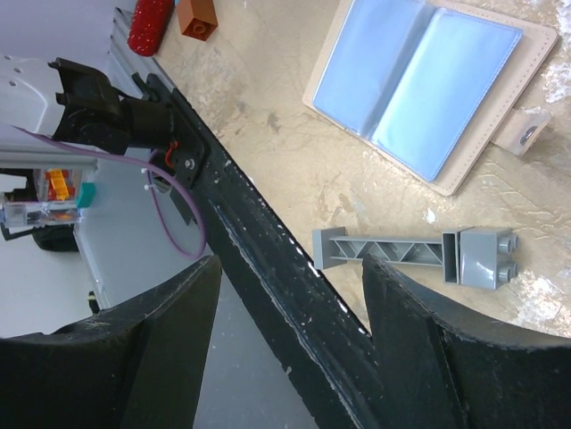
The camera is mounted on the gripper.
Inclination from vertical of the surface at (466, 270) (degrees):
89°
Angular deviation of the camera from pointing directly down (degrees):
46°
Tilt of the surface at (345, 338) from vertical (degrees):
90°
